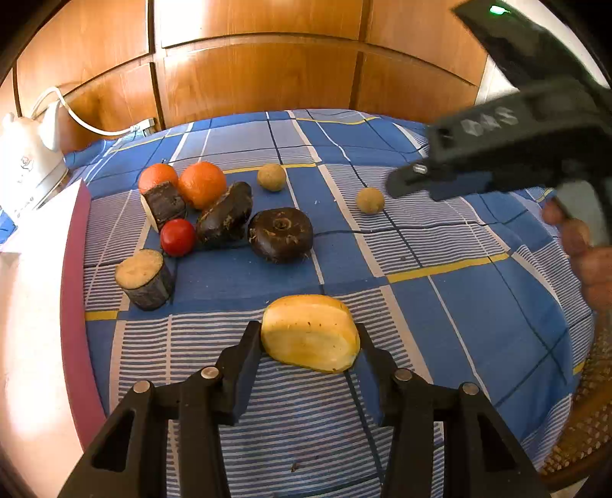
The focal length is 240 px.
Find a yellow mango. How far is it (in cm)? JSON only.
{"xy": [311, 332], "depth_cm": 9.9}
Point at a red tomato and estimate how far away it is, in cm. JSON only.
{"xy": [177, 236], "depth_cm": 14.0}
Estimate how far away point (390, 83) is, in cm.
37.3
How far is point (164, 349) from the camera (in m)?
0.11
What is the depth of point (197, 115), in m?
0.35
